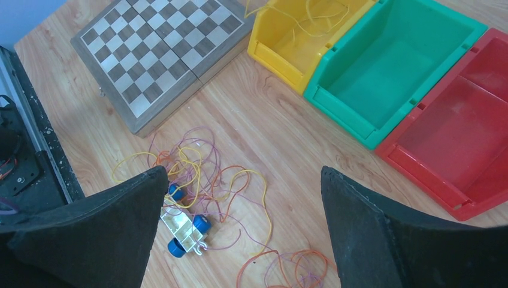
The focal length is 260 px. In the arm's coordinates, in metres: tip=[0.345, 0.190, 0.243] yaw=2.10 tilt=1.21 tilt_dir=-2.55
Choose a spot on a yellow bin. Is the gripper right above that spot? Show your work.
Yellow bin: at (288, 48)
Where the gripper would land: (279, 206)
Error right in the picture ≈ 0.027 m
Error up in the picture ≈ 0.256 m
Picture right, in the arm's axes = (cos(yaw), sin(yaw)) = (cos(2.10), sin(2.10)) = (-0.505, 0.863)
Picture up, in the arm's axes = (-sin(yaw), cos(yaw)) = (-0.863, -0.505)
Move = error right · picture right + error up · picture up = 0.027 · (-0.505, 0.863) + 0.256 · (-0.863, -0.505) = (-0.235, -0.106) m
Target = tip + move = (0.345, 0.190) + (-0.235, -0.106) = (0.110, 0.084) m
Length of the move = √((-0.235)² + (-0.106)²) = 0.258 m
Lined up (within 0.02 m)? 0.258 ≥ 0.02, so no
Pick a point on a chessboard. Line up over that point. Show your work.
Chessboard: at (156, 45)
Where the gripper would land: (279, 206)
Error right in the picture ≈ -0.211 m
Error up in the picture ≈ 0.289 m
Picture right, in the arm's axes = (cos(yaw), sin(yaw)) = (cos(2.10), sin(2.10)) = (-0.505, 0.863)
Picture up, in the arm's axes = (-sin(yaw), cos(yaw)) = (-0.863, -0.505)
Move = error right · picture right + error up · picture up = -0.211 · (-0.505, 0.863) + 0.289 · (-0.863, -0.505) = (-0.143, -0.328) m
Target = tip + move = (0.345, 0.190) + (-0.143, -0.328) = (0.202, -0.138) m
Length of the move = √((-0.143)² + (-0.328)²) = 0.358 m
Lined up already (within 0.02 m)? 0.358 ≥ 0.02, so no
